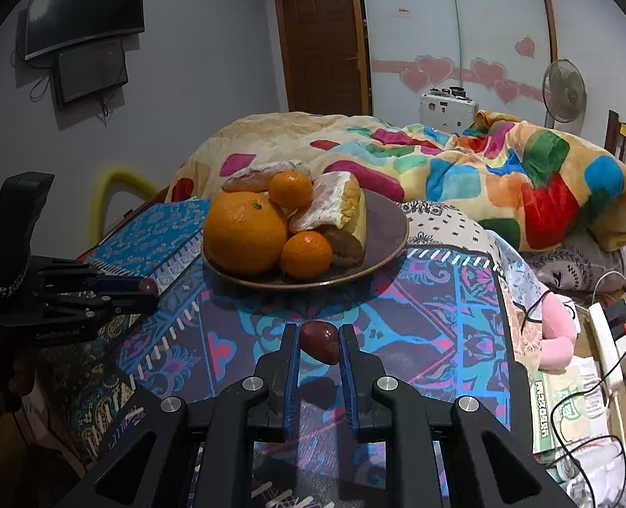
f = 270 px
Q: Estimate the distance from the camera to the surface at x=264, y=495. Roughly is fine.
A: Approx. 83 mm.
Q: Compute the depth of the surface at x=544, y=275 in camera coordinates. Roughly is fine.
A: Approx. 384 mm.
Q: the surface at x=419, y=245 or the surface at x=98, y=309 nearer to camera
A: The surface at x=98, y=309.
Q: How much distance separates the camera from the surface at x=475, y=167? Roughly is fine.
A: Approx. 491 mm.
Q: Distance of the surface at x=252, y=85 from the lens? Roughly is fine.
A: Approx. 2052 mm.
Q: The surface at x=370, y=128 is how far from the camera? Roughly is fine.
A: Approx. 881 mm.
